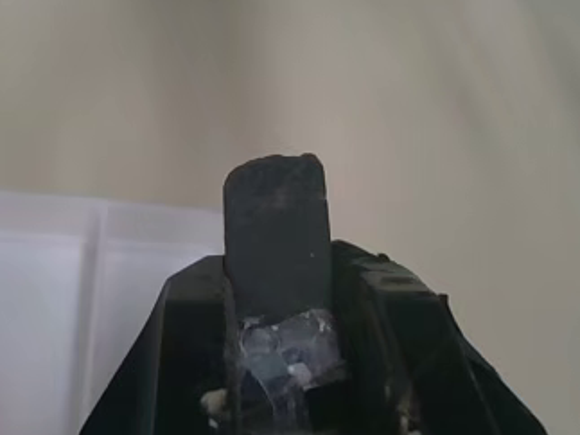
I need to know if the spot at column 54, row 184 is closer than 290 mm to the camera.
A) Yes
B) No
A
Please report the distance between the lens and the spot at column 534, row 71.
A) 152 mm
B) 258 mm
B
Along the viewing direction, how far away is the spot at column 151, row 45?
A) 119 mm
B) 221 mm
B
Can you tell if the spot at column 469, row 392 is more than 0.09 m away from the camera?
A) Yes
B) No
B
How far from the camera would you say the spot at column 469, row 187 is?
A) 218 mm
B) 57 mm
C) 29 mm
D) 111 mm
A
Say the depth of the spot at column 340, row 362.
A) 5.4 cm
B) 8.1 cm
B
